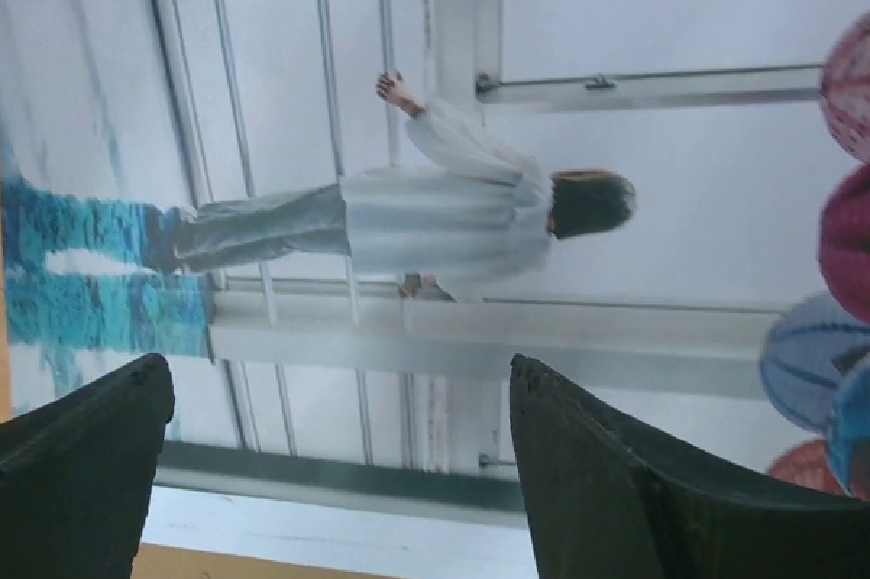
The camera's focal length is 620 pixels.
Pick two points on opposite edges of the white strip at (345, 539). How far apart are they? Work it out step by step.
Physical span: about 2.6 cm
Opposite edges: (341, 570), (349, 510)
Span in pixels = sqrt((349 - 341)^2 + (570 - 510)^2) = 61 px
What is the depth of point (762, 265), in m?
0.206
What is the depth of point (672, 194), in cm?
21.2
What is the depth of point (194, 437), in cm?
26.7
